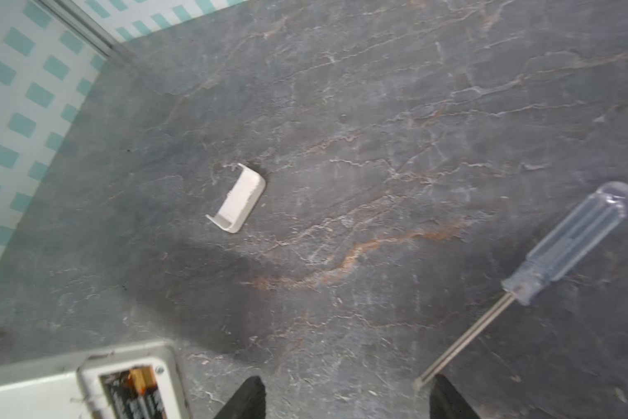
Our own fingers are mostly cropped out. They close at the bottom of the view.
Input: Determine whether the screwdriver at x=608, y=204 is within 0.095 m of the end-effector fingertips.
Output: No.
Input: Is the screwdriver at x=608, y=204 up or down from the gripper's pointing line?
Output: Up.
